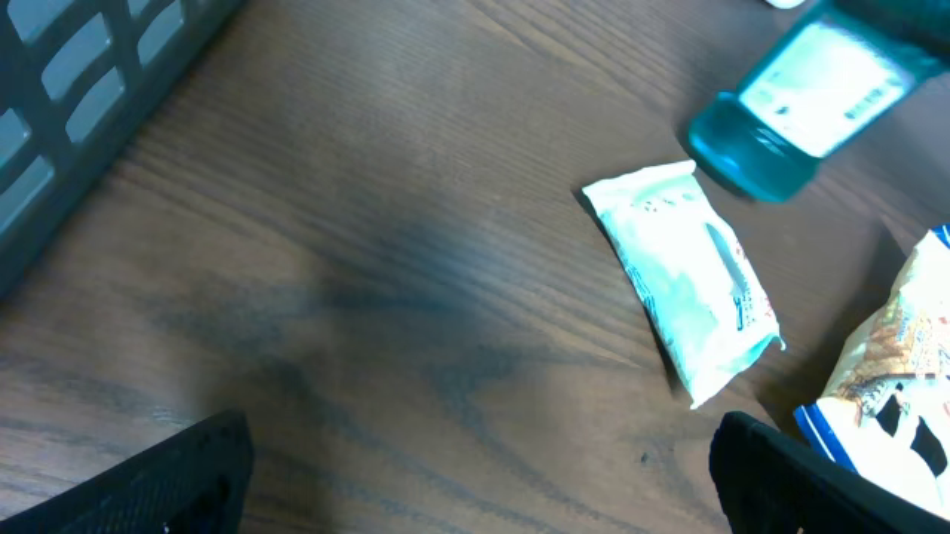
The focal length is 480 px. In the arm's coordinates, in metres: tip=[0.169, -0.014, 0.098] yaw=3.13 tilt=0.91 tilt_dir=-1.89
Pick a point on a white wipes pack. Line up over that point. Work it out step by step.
White wipes pack: at (688, 267)
Spot straight below the gripper: (376, 452)
Gap right in the image ≈ 0.145 m
Gap up in the image ≈ 0.090 m
Image right, in the arm's axes = (cos(yaw), sin(yaw)) = (cos(3.13), sin(3.13)) = (-1.000, 0.012)
Image up, in the arm's axes = (-sin(yaw), cos(yaw)) = (-0.012, -1.000)
Move = gap right · image right + gap up · image up = 0.145 · (-1.000, 0.012) + 0.090 · (-0.012, -1.000) = (-0.146, -0.088) m
Goal = tip + move = (0.169, -0.014) + (-0.146, -0.088) = (0.023, -0.102) m
Distance to move = √((-0.146)² + (-0.088)²) = 0.170 m
Lined up before the move (within 0.02 m)? 0.170 ≥ 0.02, so no
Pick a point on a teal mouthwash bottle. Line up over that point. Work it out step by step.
Teal mouthwash bottle: at (866, 46)
Spot straight below the gripper: (376, 452)
Gap right in the image ≈ 0.202 m
Gap up in the image ≈ 0.185 m
Image right, in the arm's axes = (cos(yaw), sin(yaw)) = (cos(3.13), sin(3.13)) = (-1.000, 0.012)
Image up, in the arm's axes = (-sin(yaw), cos(yaw)) = (-0.012, -1.000)
Move = gap right · image right + gap up · image up = 0.202 · (-1.000, 0.012) + 0.185 · (-0.012, -1.000) = (-0.204, -0.183) m
Goal = tip + move = (0.169, -0.014) + (-0.204, -0.183) = (-0.035, -0.197) m
Distance to move = √((-0.204)² + (-0.183)²) = 0.274 m
Lined up before the move (within 0.02 m)? 0.274 ≥ 0.02, so no
